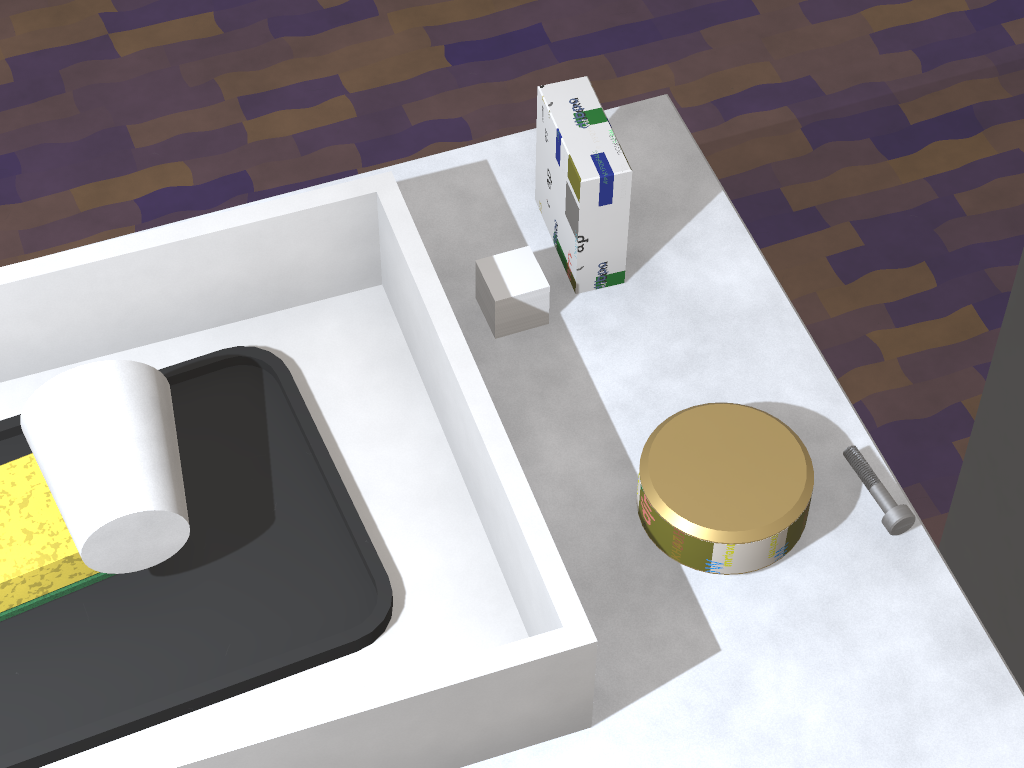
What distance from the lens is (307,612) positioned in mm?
1038

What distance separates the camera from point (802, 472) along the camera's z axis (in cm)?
105.6

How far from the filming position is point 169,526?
990 mm

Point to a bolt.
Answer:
(892,511)

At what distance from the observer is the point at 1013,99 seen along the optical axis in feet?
7.551

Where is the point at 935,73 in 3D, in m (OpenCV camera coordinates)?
(0.452, -0.331, 2.326)

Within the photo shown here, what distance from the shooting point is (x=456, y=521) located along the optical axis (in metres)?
1.075

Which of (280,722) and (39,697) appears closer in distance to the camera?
(280,722)

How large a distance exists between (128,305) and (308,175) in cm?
112.3

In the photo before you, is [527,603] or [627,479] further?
[627,479]

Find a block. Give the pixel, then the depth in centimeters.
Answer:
(512, 292), 113.2 centimeters

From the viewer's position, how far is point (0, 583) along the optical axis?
1.012 meters

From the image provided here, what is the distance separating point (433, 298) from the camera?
1.071 metres

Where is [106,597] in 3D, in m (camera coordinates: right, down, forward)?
(-0.194, 0.102, 1.043)

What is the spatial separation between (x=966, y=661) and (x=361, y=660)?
0.937 feet

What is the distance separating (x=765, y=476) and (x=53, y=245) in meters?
1.264

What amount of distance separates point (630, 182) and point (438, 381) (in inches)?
5.65

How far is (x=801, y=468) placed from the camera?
105.7cm

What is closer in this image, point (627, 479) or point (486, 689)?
point (486, 689)
